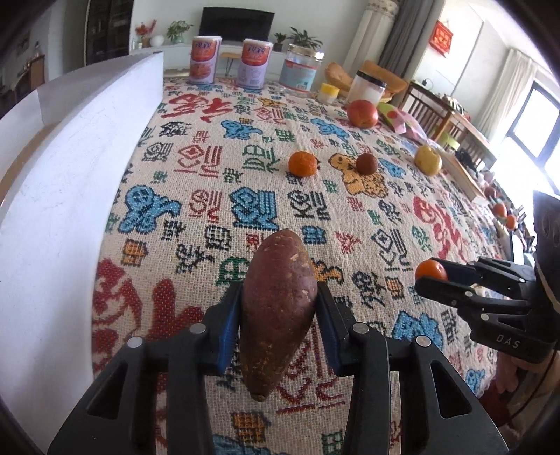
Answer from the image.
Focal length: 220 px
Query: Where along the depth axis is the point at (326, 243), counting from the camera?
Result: 190 millimetres or so.
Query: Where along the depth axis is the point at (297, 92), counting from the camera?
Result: 432 millimetres or so.
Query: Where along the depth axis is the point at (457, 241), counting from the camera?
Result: 261 millimetres or so.
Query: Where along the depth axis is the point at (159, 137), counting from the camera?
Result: 235 millimetres or so.
